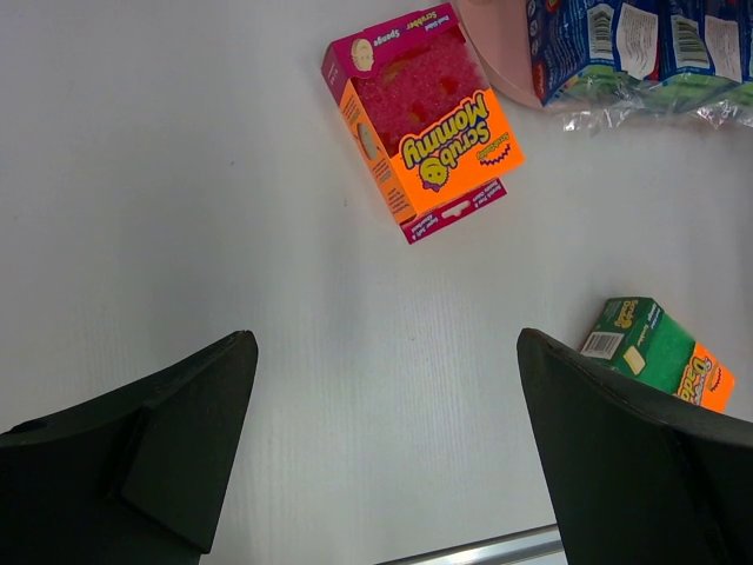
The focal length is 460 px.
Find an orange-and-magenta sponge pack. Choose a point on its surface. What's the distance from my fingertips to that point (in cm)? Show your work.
Where the fingertips would meet: at (385, 342), depth: about 14.9 cm
Orange-and-magenta sponge pack: at (408, 85), depth: about 33.0 cm
Ahead = object depth - fingertip depth = 33.0 - 14.9 = 18.1 cm
Right of the fingertips: about 1.8 cm
Down from the fingertips: about -16.2 cm
Total distance = sqrt(ahead^2 + right^2 + down^2) = sqrt(18.1^2 + 1.8^2 + (-16.2)^2) = 24.4 cm
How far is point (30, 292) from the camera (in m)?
0.286
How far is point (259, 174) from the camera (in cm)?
33.2
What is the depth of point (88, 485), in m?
0.068
